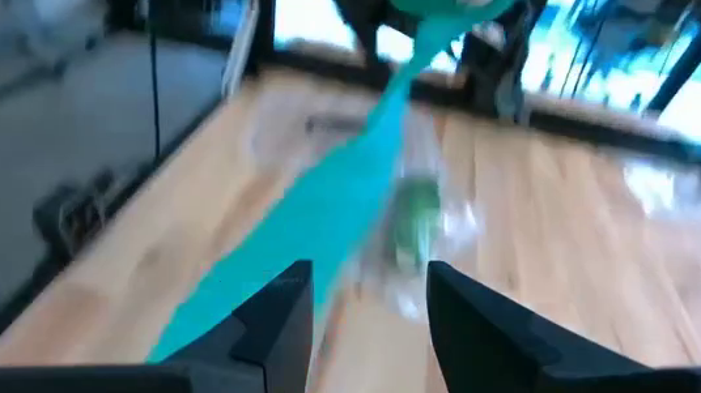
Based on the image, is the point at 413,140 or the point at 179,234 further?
the point at 413,140

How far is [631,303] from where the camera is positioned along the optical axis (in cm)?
43.9

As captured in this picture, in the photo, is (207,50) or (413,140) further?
(207,50)

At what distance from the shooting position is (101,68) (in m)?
2.114

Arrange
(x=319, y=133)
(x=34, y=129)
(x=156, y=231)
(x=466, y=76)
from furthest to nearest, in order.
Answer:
(x=34, y=129) → (x=466, y=76) → (x=319, y=133) → (x=156, y=231)

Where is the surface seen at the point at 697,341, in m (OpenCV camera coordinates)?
(0.333, 0.140, 0.415)

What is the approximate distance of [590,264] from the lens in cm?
47.2

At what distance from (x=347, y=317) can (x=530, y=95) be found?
54.8cm

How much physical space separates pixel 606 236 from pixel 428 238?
22.7cm

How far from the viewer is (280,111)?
1.973 ft

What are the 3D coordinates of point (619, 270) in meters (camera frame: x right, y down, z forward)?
(0.293, 0.082, 0.471)

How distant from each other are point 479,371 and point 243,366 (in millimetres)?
43

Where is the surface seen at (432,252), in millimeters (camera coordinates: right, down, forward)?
(84, 58, 444)

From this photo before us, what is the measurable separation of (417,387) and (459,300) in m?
0.281

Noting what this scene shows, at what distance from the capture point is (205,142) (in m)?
0.521

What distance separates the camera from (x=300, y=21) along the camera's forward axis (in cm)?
77.4

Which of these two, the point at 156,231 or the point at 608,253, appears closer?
the point at 156,231

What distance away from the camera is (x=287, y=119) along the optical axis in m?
0.590

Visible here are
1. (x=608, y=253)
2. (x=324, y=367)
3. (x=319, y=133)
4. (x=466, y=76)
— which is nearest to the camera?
(x=324, y=367)

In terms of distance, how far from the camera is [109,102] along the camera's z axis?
6.246 feet

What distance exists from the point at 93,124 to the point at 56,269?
5.534 ft

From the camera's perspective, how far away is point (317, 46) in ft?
2.429

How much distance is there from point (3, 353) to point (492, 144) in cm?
60.2
